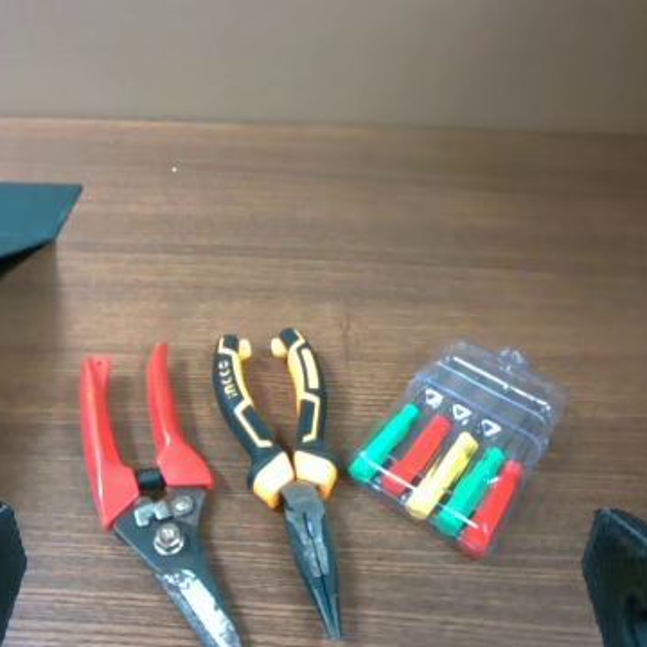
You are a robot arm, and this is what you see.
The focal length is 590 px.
Question: Suppose a fan blew on the screwdriver case at <444, 460> from the side that faces the centre of the picture. Which way would it get pushed, right or left?
Answer: Right.

Question: To drag the screwdriver case at <444, 460> toward the middle of the image, which side of it do you hold, right or left?
Answer: Left.

